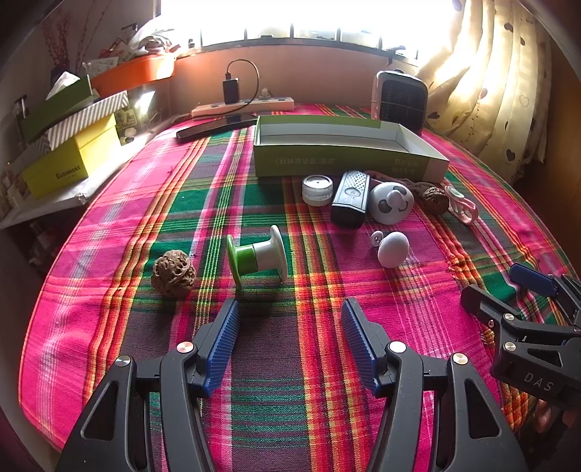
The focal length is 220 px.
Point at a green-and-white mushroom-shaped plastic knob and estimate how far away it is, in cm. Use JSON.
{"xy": [267, 254], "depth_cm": 12.5}
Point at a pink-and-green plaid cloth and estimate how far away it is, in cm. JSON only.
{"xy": [291, 405], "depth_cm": 8.9}
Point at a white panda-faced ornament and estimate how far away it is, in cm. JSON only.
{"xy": [390, 202], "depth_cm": 17.2}
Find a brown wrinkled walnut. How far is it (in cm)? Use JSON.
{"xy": [174, 274], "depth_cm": 11.6}
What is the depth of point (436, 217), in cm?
19.3
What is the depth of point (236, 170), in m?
0.243
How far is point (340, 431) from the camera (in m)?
0.078
